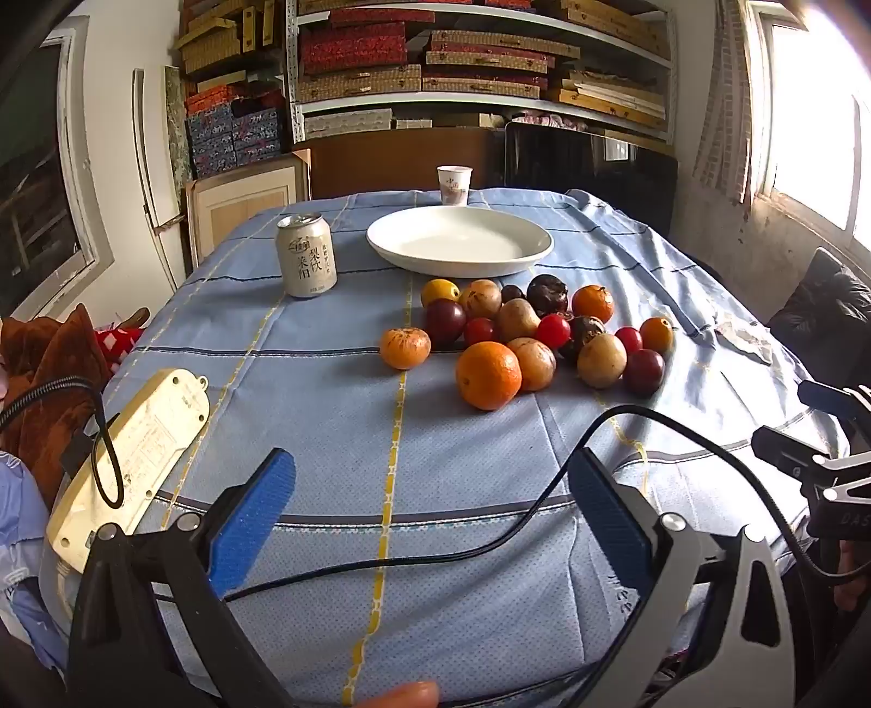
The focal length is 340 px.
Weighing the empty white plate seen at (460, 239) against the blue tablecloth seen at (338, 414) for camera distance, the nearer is the blue tablecloth.
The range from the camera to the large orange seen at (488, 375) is 219 millimetres.
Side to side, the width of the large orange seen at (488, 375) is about 45 millimetres.
